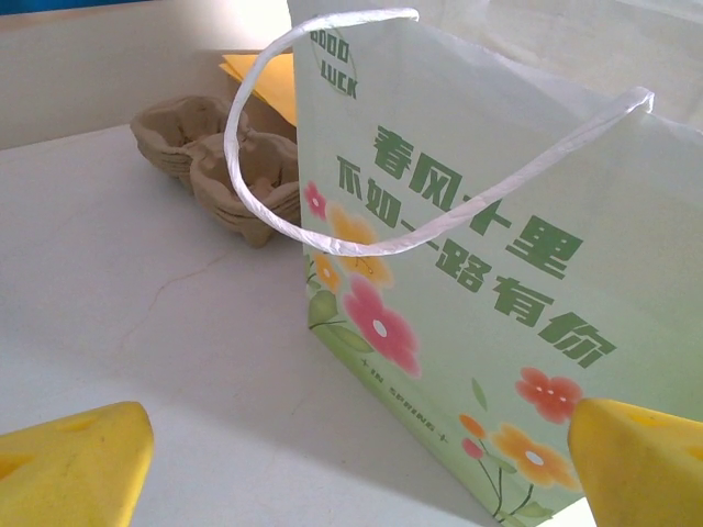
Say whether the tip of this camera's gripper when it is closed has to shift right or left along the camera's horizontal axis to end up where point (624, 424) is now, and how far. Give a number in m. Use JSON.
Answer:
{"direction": "right", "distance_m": 0.047}

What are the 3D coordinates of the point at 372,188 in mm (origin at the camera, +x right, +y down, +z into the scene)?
(9, -33, 190)

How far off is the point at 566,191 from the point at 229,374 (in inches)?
11.00

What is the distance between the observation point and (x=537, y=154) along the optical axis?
0.122 meters

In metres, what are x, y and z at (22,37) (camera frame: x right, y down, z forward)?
(-0.361, -0.247, 0.470)

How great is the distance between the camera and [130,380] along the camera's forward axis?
0.320 meters

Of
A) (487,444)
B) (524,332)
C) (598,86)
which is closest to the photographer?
(524,332)

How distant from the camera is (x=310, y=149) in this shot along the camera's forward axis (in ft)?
0.721

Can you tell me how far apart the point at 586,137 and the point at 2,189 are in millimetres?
557

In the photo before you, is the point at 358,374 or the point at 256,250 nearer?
the point at 358,374

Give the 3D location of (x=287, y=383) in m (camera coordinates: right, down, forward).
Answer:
(-0.049, 0.092, 0.328)

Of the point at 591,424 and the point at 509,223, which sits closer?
the point at 591,424

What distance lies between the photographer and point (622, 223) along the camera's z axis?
116mm

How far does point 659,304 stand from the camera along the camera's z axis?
4.75 inches

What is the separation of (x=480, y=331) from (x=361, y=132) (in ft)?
0.318

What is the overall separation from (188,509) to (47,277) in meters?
0.248

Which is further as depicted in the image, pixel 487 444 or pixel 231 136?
pixel 487 444

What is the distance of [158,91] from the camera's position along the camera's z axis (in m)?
0.579

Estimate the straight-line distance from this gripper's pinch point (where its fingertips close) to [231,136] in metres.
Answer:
0.085

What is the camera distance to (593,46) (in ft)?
0.674

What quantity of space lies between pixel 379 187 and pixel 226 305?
23.4 centimetres

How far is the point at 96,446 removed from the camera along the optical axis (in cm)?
7.7

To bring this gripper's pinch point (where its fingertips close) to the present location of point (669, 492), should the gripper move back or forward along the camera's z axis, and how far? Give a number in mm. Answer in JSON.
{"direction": "back", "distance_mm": 28}

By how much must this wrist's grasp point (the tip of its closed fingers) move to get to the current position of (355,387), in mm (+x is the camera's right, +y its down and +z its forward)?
(1, 60, 236)

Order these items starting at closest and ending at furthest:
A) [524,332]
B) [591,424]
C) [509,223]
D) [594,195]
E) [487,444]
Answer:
[591,424], [594,195], [509,223], [524,332], [487,444]

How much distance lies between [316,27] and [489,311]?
0.119 meters

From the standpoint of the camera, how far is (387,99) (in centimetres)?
15.6
